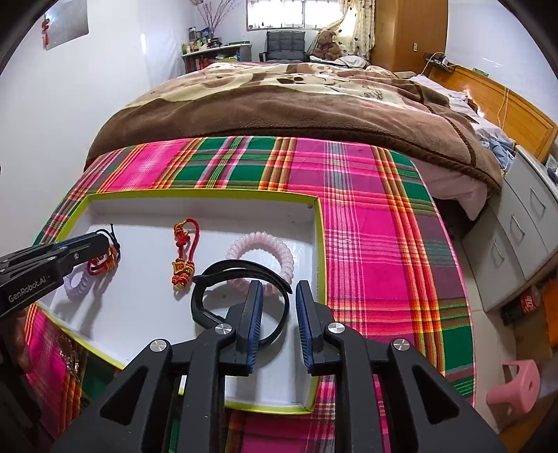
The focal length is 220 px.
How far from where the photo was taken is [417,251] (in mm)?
170

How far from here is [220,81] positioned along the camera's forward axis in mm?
738

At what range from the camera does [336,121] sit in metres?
0.524

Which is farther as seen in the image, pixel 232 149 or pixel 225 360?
pixel 232 149

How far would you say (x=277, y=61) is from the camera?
1.752 metres

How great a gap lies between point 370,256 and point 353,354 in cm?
12.2

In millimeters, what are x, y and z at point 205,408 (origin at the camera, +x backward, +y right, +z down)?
(-40, -19, 46)

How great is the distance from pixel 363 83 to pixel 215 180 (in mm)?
983

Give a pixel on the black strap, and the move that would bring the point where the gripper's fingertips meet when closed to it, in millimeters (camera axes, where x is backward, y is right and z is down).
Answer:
(243, 268), offset (-7, -23, -14)

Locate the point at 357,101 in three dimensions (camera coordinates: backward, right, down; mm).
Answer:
(-623, 289, -474)

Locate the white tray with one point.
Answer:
[315, 240]

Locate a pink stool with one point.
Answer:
(515, 384)

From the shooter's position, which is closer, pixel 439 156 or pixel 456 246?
pixel 439 156

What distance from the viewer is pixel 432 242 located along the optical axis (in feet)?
0.574

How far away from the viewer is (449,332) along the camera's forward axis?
0.386 ft

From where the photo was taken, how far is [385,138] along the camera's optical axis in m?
0.505

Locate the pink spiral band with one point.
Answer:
(262,249)

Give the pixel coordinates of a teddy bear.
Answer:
(327, 40)

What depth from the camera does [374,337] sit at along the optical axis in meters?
0.127

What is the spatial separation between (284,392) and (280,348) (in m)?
0.030

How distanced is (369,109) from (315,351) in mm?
733

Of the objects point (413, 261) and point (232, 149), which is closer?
point (413, 261)

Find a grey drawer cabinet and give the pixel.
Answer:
(522,222)
